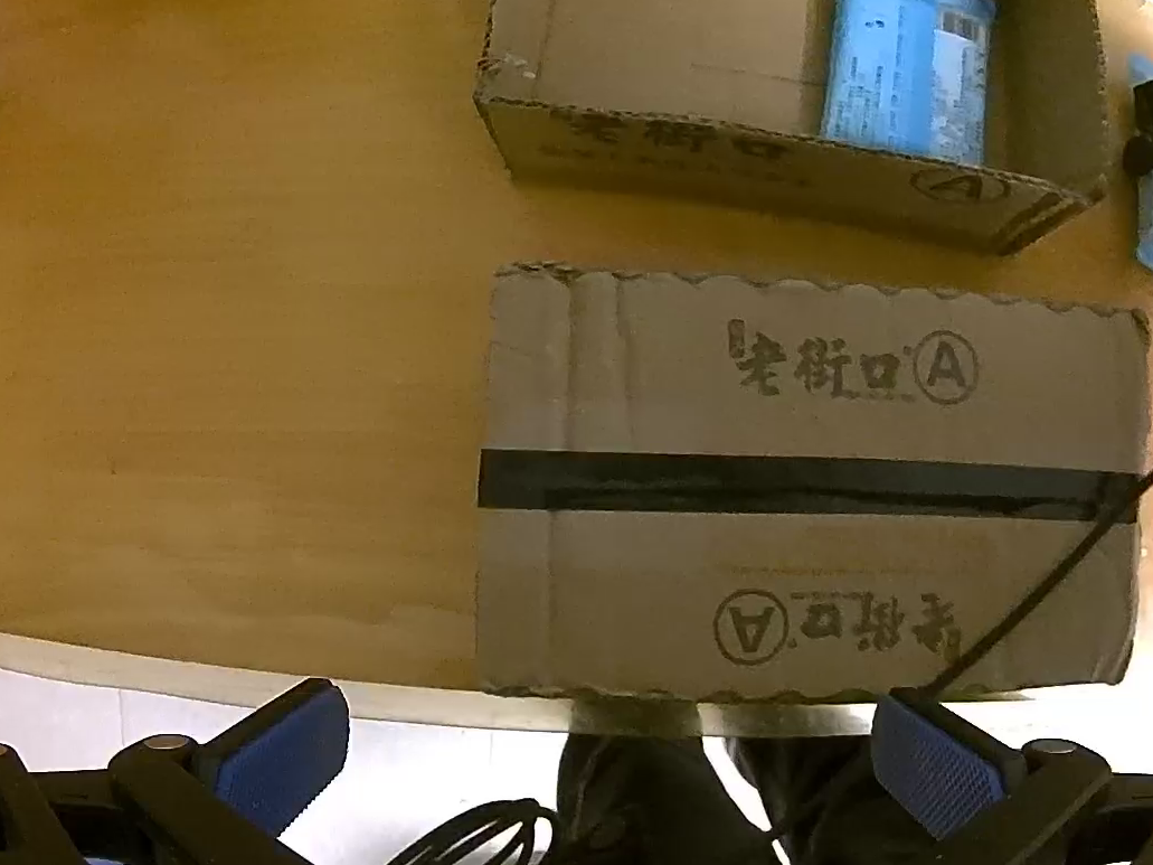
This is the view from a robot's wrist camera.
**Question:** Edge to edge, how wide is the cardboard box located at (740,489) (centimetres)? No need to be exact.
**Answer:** 13 centimetres.

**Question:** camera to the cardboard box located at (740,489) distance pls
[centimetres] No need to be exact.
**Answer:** 24 centimetres.

